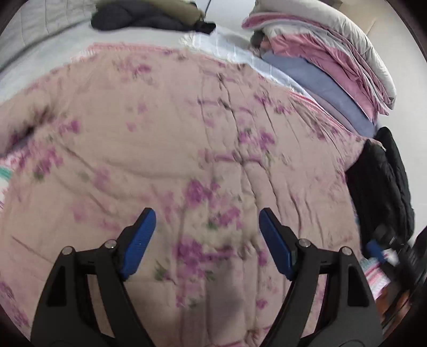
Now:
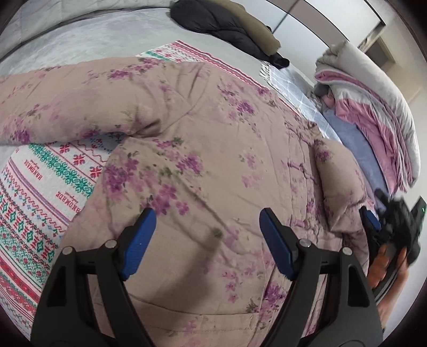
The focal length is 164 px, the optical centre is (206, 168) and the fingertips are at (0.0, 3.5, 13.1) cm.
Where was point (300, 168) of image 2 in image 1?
[218, 102]
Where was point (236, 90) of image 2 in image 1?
[135, 59]
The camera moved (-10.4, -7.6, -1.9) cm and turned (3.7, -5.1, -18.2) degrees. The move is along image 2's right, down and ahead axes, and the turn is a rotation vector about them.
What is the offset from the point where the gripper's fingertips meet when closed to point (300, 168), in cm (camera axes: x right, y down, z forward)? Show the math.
In image 1: (218, 102)
Lens distortion: too large to triangulate
Estimated depth: about 27.9 cm
Right of the camera: about 17.9 cm
Down from the camera: about -0.1 cm
Offset = (right, down, depth) - fingertips = (17.9, -0.1, 27.9) - (0.0, 3.5, 13.1) = (17.9, -3.6, 14.8) cm
Between the fingers? no
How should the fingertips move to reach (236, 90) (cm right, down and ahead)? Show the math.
In image 1: (135, 59)
Lens distortion: too large to triangulate
Estimated depth: about 29.0 cm
Right of the camera: about 5.7 cm
Down from the camera: about -15.0 cm
Offset = (right, down, depth) - fingertips = (5.7, -15.0, 29.0) - (0.0, 3.5, 13.1) = (5.7, -18.5, 15.9) cm
Between the fingers? no
